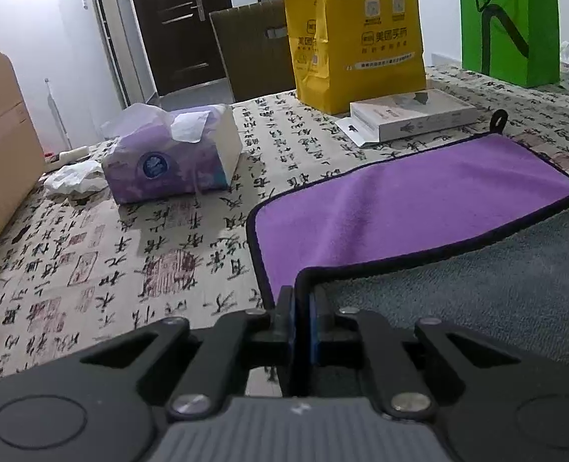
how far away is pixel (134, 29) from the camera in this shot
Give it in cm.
381.1 cm
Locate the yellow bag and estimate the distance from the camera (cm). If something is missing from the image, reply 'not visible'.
(355, 9), 39.8 cm
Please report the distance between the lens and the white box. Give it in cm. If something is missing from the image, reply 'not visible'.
38.7 cm
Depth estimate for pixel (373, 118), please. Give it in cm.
39.5 cm
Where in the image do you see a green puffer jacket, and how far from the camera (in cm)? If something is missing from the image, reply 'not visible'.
not visible
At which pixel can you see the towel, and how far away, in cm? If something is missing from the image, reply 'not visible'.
(405, 209), 27.8 cm
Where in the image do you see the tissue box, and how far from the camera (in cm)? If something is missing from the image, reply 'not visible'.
(174, 164), 35.3 cm
